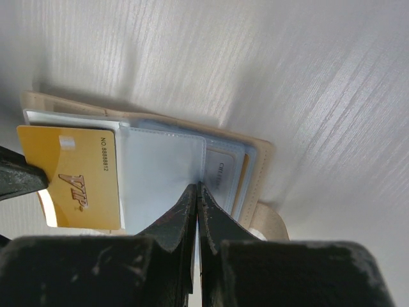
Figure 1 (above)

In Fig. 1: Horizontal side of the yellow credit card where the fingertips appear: right
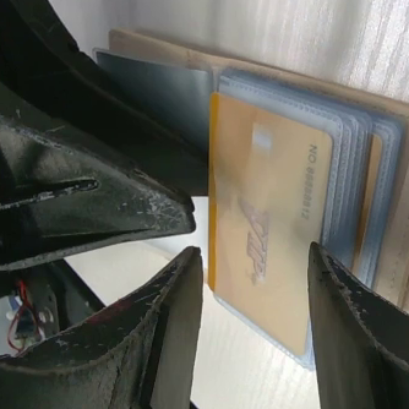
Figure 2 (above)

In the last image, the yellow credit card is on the right.
